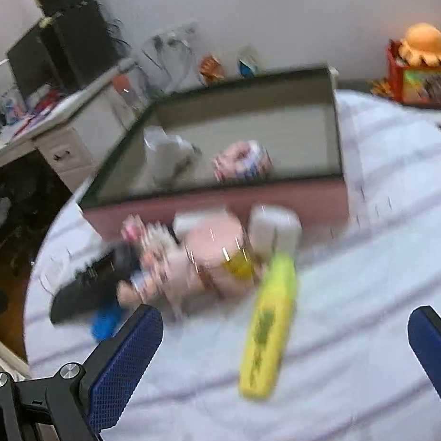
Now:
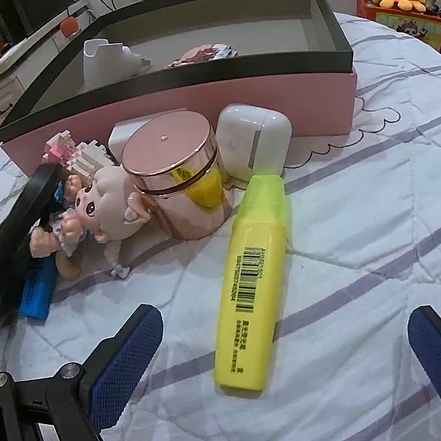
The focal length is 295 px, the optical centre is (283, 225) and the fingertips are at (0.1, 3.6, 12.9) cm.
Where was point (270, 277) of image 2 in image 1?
[278, 326]
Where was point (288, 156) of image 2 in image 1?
[299, 243]
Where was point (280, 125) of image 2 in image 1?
[292, 224]
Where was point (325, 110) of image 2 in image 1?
[326, 210]
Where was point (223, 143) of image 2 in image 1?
[253, 234]
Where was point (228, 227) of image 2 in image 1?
[255, 293]
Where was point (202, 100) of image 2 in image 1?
[238, 199]
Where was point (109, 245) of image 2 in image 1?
[175, 299]
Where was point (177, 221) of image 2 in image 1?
[222, 287]
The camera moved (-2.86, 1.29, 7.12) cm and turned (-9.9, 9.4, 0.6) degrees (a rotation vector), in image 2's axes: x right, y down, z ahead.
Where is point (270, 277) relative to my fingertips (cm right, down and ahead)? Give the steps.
Match in image 1: (278, 326)
Lens distortion: small
Corrected for the turn = (278, 326) rotated by (9.9, -9.4, -0.6) degrees = (231, 273)
Shift in x = 231 - 270 = -39 px
Pixels from centre = 231 - 283 = -52 px
Depth = (focal length * move right - pixels from centre * move ahead) / shift = (295 * (-2.86) - (-52) * 7.12) / (-39) = (-843.7 - (-370.24)) / (-39) = -473.46 / (-39) = 12.1 cm
Right of the camera = (x - centre x) * depth / focal length = (270 - 283) * 12.1 / 295 = -0.5 cm
Down from the camera = (y - centre y) * depth / focal length = (277 - 225) * 12.1 / 295 = 2.1 cm
From the fingertips = (right, down, depth) - fingertips = (-0.5, 2.1, 12.1) - (0.1, 3.6, 12.9) = (-0.6, -1.5, -0.8) cm
Between the fingers? maybe
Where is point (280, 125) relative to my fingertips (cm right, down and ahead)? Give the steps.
Match in image 1: (292, 224)
Lens distortion: too large to triangulate
Estimated depth ≈ 14.8 cm
Right of the camera ≈ -0.1 cm
Down from the camera ≈ -5.3 cm
From the fingertips = (right, down, depth) - fingertips = (-0.1, -5.3, 14.8) - (0.1, 3.6, 12.9) = (-0.2, -8.9, 1.9) cm
Between the fingers? no
